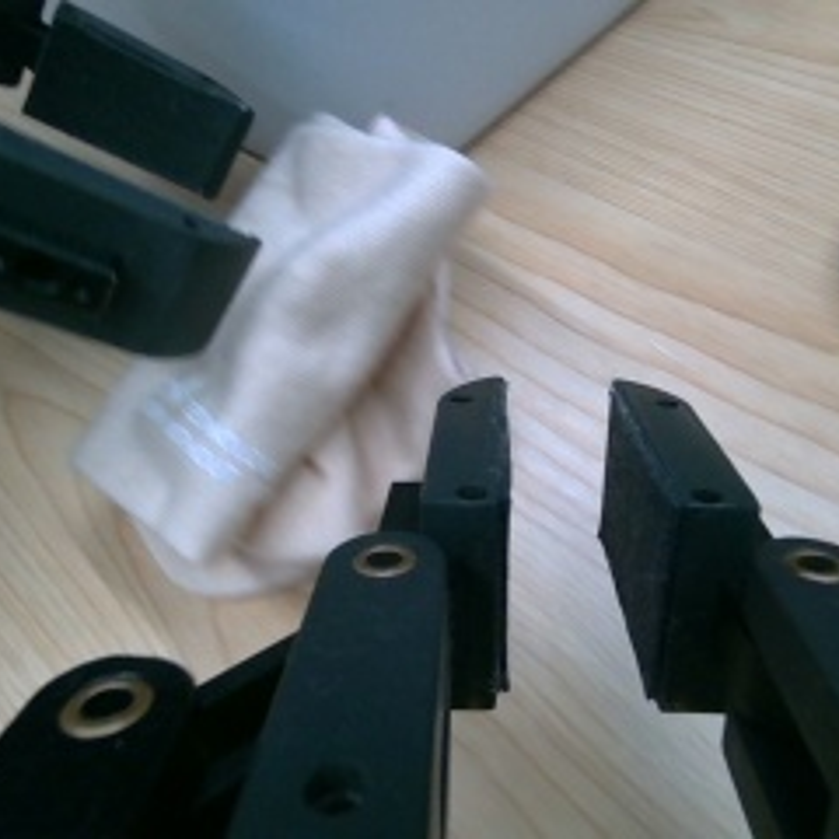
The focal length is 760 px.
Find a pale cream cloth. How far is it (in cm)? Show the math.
Location: (253, 442)
Edge pixels: (172, 575), (453, 153)
Size in the image = √((453 − 172)² + (575 − 153)²) = 507 px
True size ≈ 9.3 cm
Depth = focal length × true size / size in the image = 760 × 9.3 / 507 = 13.9 cm
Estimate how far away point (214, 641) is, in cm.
13.6
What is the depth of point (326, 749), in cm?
4.8
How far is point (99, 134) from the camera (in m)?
0.163
